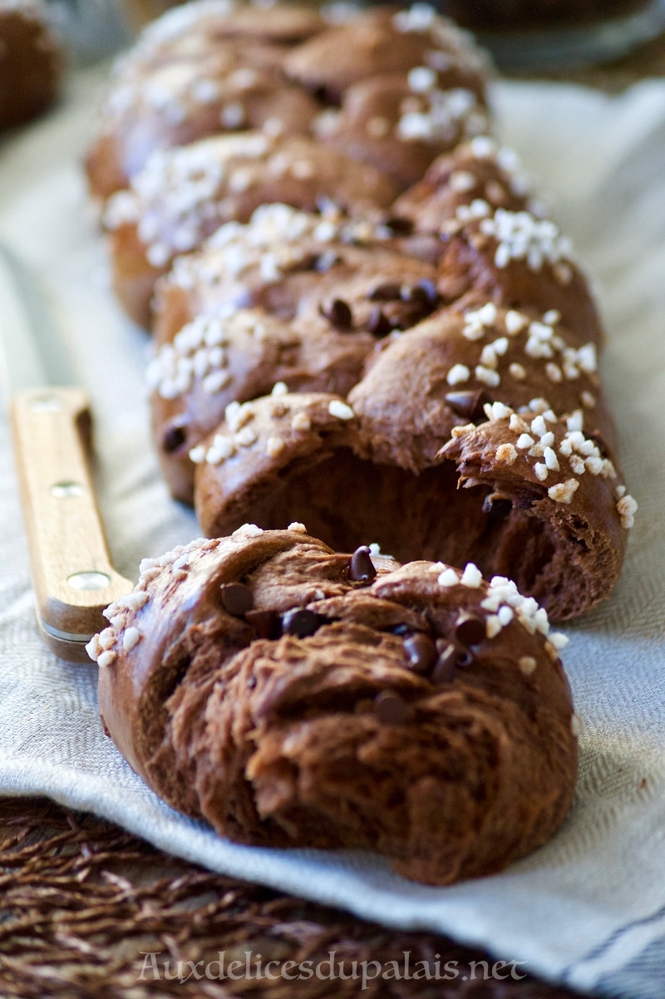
How wide should I open the fingers to get around the braided brioche near (397, 392)?
Answer:
about 10.9cm
The chocolate brioche loaf near (341, 703), length end to end?
Answer:
about 10.4cm
Between the chocolate brioche loaf near (341, 703) and the braided brioche near (397, 392), what's closest to the camera?
Answer:
the chocolate brioche loaf
